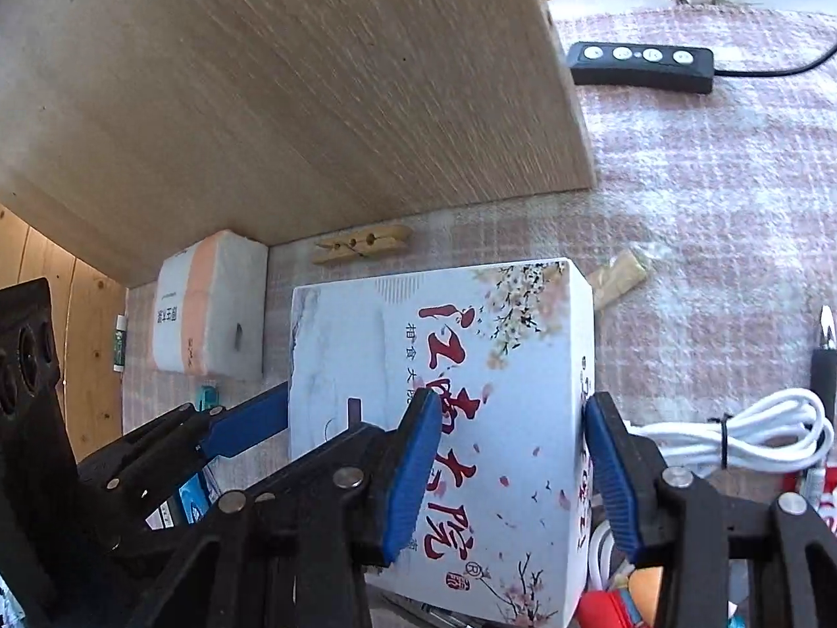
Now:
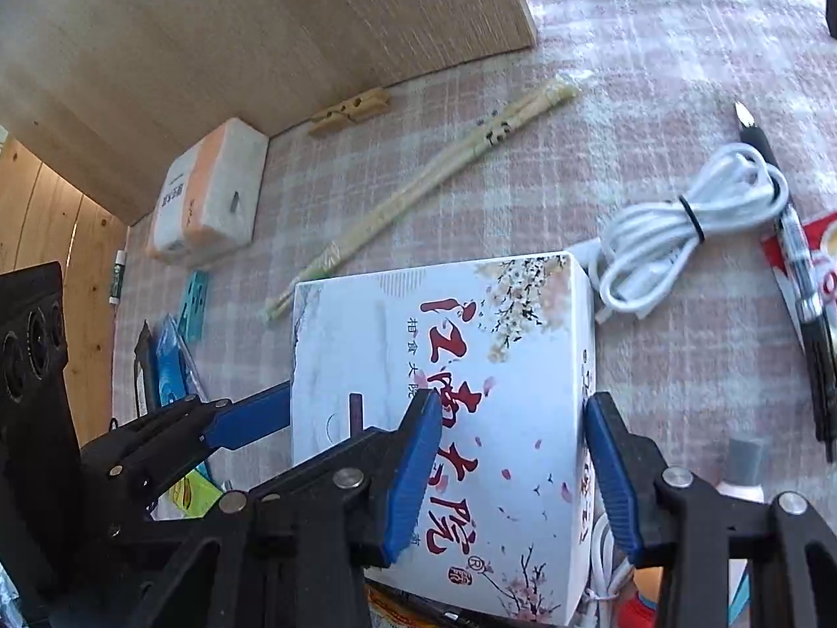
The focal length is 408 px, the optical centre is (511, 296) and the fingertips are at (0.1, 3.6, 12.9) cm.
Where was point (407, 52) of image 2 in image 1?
[428, 182]
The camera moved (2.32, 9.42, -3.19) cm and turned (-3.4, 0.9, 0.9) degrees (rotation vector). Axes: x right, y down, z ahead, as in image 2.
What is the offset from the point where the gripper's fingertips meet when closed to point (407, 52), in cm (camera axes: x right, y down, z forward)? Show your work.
Match in image 1: (428, 182)
Lens distortion: too large to triangulate
Depth by eye ~ 23.3 cm
Right of the camera ~ -7.0 cm
Down from the camera ~ -16.5 cm
From the fingertips = (right, down, depth) - fingertips = (-7.0, -16.5, 23.3) - (0.1, 3.6, 12.9) = (-7.1, -20.1, 10.4) cm
Would closing now pinch that exact spot? no
